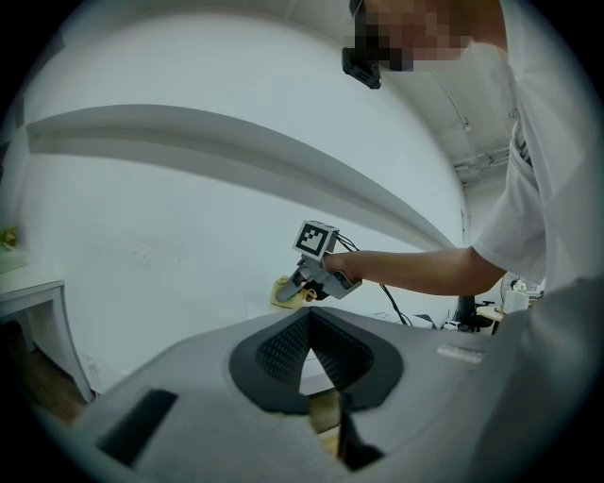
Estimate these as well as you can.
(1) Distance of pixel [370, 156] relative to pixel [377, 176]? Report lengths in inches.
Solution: Roughly 4.1 inches.
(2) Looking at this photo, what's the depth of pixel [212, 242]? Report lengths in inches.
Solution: I'd estimate 17.8 inches.
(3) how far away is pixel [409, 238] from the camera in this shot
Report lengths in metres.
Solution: Looks like 0.976 metres.
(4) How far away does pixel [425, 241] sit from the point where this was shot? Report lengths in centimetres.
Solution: I'd say 112.5 centimetres.
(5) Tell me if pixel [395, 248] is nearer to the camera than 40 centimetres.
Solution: No.
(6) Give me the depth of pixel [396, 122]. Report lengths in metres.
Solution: Its depth is about 0.718 metres.
